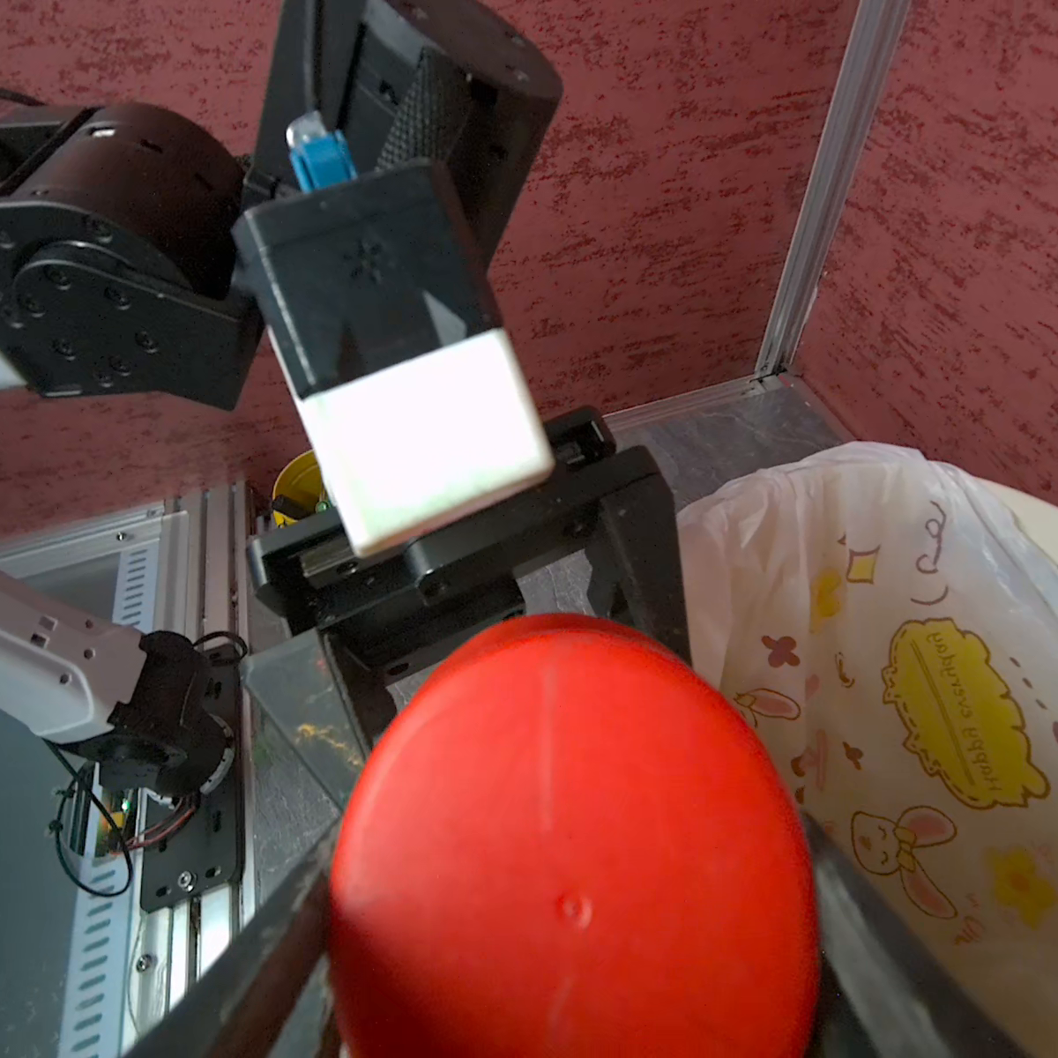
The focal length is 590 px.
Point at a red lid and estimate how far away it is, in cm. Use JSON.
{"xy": [574, 872], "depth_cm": 7.3}
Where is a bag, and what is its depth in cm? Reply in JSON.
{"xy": [1032, 809], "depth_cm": 31.5}
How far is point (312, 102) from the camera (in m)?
0.149
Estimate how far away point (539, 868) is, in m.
0.073
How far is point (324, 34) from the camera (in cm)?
14.2
